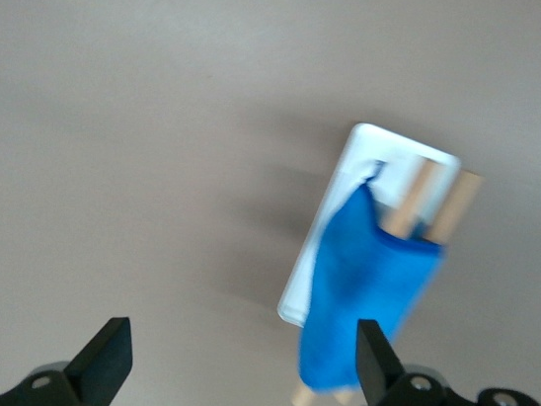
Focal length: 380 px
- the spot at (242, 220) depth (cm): 43
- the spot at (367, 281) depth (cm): 29
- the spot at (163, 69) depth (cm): 39
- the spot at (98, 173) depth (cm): 42
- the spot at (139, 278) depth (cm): 46
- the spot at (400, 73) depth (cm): 37
